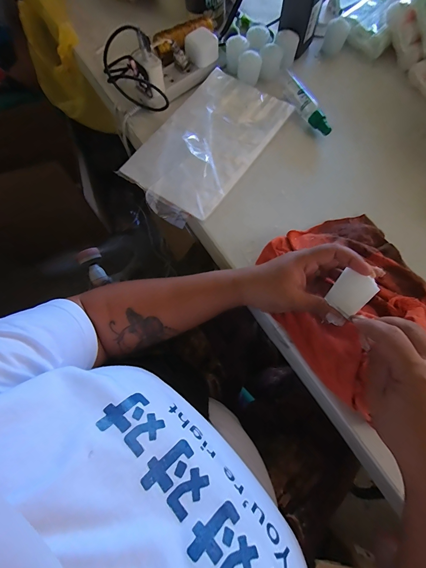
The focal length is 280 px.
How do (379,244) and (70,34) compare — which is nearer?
(379,244)

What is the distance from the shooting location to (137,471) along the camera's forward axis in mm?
191

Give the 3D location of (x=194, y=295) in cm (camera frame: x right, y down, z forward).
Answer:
(-2.1, 1.3, 31.2)

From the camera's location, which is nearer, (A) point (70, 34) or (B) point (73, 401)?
(B) point (73, 401)

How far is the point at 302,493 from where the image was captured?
385 millimetres

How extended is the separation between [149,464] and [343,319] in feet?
0.703

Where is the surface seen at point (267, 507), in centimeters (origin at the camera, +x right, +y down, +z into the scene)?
(4.4, 17.9, 22.3)

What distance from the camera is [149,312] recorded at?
322 millimetres

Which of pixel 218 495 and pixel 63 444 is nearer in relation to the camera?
pixel 63 444

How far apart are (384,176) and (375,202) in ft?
0.182

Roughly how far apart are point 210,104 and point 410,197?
1.120 ft

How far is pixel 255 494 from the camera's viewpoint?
0.226 m

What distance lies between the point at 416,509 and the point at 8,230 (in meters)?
1.382

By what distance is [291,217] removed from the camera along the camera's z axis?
40.1 cm

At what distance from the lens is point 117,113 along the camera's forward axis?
477 millimetres

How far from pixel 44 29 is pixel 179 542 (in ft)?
3.109

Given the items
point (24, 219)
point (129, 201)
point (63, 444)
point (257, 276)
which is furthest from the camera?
point (129, 201)

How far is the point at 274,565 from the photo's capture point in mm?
191

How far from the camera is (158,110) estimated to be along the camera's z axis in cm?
45.6

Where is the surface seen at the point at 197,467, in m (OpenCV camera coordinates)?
(-0.011, 0.139, 0.209)

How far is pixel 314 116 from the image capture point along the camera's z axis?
43.8 cm

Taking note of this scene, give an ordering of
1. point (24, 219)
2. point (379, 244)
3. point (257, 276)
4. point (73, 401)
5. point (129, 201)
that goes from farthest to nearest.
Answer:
point (129, 201), point (24, 219), point (379, 244), point (257, 276), point (73, 401)

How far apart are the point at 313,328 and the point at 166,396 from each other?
188 mm
